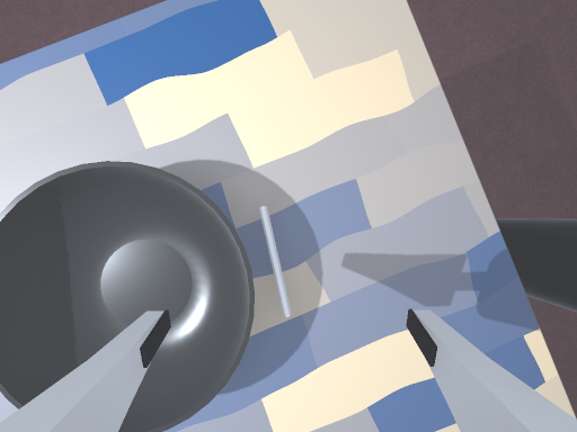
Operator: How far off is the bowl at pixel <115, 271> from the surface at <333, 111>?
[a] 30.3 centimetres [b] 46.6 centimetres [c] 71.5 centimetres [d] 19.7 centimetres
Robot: d
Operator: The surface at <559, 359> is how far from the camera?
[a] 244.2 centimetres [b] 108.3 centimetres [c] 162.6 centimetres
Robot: b
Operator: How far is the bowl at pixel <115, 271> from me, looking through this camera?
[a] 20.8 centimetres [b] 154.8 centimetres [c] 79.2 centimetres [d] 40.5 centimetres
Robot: a
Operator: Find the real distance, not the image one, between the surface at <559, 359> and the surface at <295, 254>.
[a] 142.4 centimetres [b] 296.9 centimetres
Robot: a
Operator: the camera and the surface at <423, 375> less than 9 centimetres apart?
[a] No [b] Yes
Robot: a
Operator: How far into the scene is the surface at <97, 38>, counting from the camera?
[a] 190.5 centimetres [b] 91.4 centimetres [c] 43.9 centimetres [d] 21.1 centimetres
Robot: d
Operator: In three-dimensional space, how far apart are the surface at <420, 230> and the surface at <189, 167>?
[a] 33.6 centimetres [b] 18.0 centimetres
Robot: b
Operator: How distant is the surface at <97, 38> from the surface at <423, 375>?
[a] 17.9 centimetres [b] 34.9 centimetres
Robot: b
